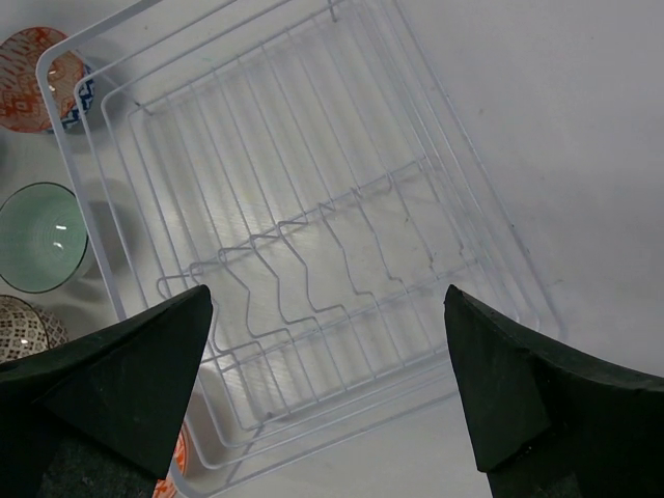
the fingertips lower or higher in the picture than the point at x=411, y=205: lower
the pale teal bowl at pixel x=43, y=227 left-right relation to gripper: left
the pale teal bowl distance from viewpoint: 443 mm
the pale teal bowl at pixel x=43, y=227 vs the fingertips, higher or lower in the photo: higher
